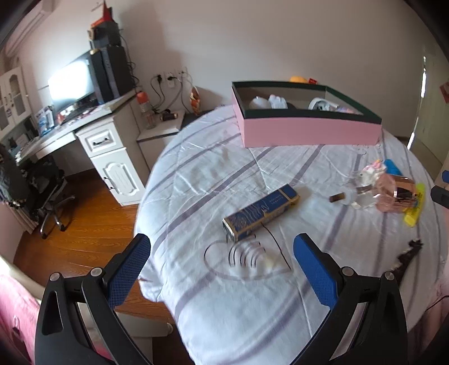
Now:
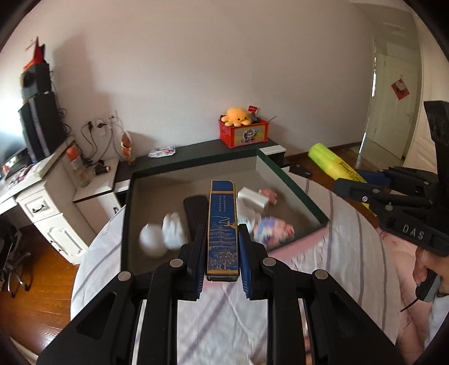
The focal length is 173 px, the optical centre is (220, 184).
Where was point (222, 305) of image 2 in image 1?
[317, 153]
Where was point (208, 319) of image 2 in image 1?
[308, 159]
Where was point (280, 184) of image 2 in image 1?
[345, 106]
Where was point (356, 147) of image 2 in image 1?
[404, 142]
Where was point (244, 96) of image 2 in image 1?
[305, 71]
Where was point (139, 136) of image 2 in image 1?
[206, 91]
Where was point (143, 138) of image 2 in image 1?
[210, 94]
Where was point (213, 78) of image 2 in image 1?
[278, 49]
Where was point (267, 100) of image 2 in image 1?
[325, 76]
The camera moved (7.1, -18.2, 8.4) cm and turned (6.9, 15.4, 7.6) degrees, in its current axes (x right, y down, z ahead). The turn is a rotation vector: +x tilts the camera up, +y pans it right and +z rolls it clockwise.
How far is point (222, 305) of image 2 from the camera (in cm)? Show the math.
Same point in image 1: (317, 153)
Lens distortion: too large to triangulate
Depth: about 17.7 cm
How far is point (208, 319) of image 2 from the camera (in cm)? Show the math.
Same point in image 1: (308, 159)
Lens distortion: too large to triangulate
Depth: about 16.2 cm
